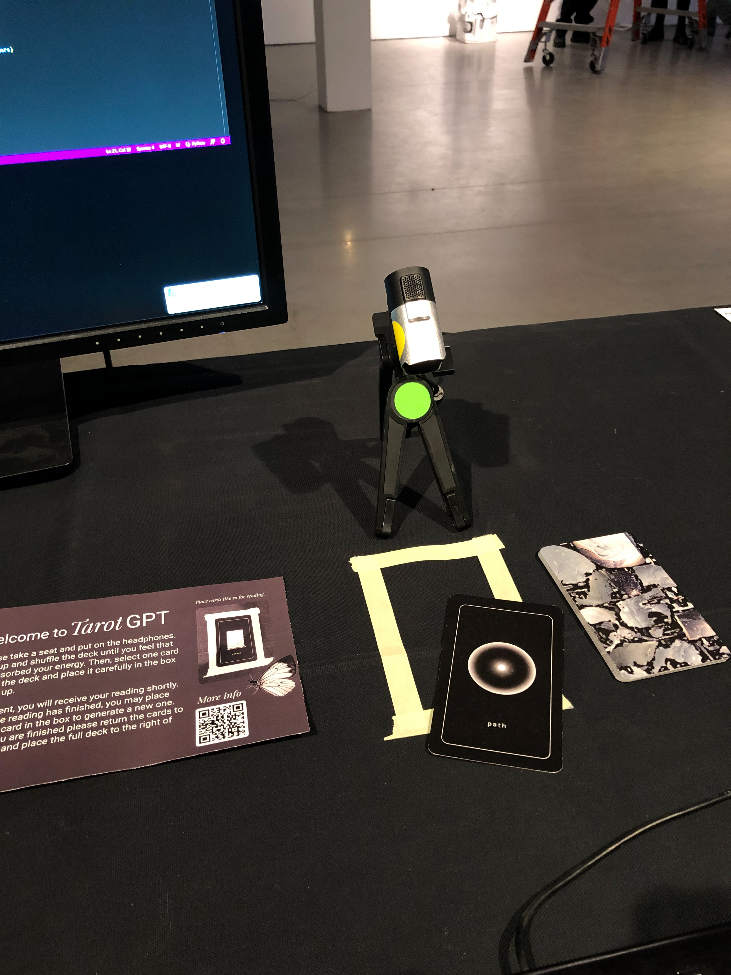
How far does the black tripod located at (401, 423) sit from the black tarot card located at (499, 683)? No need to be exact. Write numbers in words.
Eighteen centimetres.
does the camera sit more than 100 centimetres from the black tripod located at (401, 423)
No.
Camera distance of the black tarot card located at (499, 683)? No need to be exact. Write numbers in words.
Fifty-five centimetres.
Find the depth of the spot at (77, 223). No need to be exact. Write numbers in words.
Sixty-three centimetres.
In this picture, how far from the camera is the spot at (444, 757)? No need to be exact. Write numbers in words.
Fifty-two centimetres.
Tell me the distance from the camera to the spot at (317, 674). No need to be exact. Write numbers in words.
Fifty-six centimetres.
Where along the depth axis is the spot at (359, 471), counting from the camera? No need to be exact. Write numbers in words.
Seventy-one centimetres.
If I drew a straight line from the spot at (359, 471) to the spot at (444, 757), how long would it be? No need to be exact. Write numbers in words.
Twenty-four centimetres.
